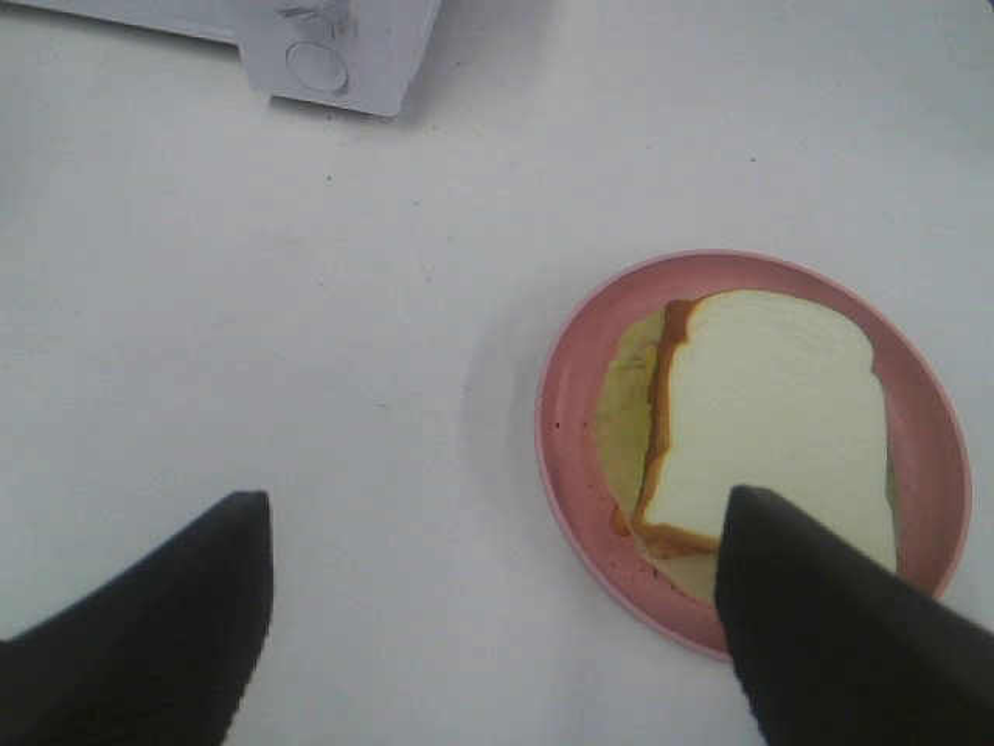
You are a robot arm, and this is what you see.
I need the distance from the fingertips to the pink plate located at (x=567, y=390). Report lengths in centimetres.
approximately 28.3 centimeters
How far should the hand move laterally to line up with the sandwich located at (x=761, y=421)? Report lengths in centimetres.
right: 12.4 centimeters
How far ahead of the fingertips is the sandwich located at (x=761, y=421), measured along the gripper's pointing direction? Report lengths in centimetres.
approximately 21.3 centimeters
